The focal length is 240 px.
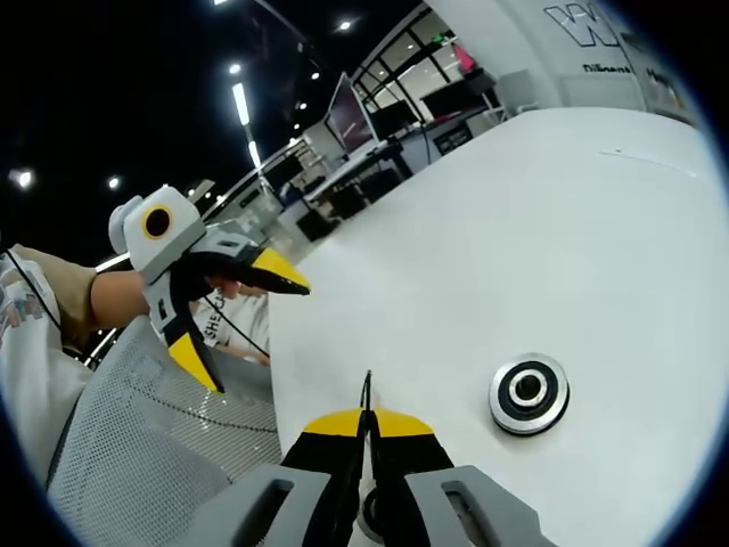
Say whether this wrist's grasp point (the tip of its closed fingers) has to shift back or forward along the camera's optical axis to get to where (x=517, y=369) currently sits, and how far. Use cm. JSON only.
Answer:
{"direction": "back", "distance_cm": 2.7}

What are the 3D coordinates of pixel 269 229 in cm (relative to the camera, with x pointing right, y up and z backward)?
(-162.9, 98.1, -368.2)

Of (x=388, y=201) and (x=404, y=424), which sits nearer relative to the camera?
(x=404, y=424)

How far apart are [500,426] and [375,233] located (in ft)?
1.133

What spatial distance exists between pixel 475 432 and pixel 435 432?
0.024 m

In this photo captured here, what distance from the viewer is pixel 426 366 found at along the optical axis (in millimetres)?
156

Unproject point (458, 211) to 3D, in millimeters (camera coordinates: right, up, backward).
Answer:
(121, 103, -293)

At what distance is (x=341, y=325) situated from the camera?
0.823 ft

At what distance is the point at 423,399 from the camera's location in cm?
13.9

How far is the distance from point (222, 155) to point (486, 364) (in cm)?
417.5

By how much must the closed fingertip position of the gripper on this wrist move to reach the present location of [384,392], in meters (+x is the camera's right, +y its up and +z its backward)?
(0.008, -0.012, -0.034)

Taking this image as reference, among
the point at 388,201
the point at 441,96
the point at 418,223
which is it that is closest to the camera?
the point at 418,223

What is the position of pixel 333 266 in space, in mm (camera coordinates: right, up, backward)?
(-56, 37, -387)

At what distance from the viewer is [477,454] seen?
94mm

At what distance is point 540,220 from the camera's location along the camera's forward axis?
0.190 metres

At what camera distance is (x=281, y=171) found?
2.745 meters

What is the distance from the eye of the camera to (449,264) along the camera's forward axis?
0.224 meters

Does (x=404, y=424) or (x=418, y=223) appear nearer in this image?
(x=404, y=424)

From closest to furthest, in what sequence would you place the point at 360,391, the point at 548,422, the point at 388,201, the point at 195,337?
the point at 548,422
the point at 195,337
the point at 360,391
the point at 388,201

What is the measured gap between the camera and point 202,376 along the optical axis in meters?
0.120

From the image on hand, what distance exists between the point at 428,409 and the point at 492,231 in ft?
0.608

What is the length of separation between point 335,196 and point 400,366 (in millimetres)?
3019

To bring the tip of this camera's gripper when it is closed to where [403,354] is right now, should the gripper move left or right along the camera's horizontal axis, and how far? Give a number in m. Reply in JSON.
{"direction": "right", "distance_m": 0.023}

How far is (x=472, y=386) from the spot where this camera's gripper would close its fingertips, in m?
0.059

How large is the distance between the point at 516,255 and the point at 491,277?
3.3 centimetres

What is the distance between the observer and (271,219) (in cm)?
364.4

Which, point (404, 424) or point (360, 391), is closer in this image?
point (404, 424)
